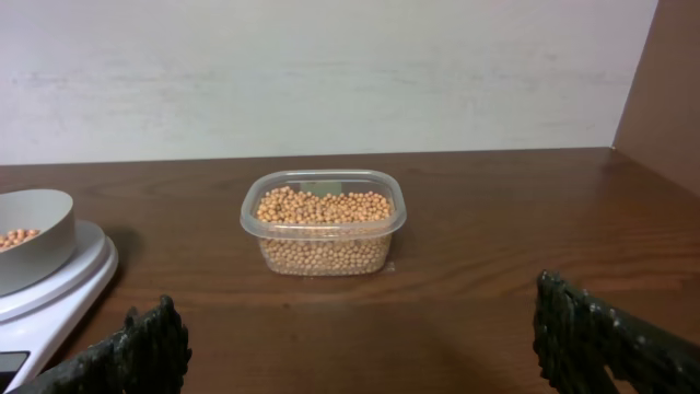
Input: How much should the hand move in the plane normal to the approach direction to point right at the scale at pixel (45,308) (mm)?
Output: left: 260 millimeters; down: 143 millimeters
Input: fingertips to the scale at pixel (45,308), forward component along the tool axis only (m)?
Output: 0.161 meters
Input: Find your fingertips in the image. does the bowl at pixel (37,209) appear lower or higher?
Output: higher
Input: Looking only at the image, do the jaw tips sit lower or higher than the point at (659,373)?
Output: higher
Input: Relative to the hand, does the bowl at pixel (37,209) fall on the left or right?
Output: left
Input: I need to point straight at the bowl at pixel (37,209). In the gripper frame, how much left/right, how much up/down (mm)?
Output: left: 321 millimeters; down: 93 millimeters
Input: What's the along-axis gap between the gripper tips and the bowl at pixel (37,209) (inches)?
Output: 9.8 inches
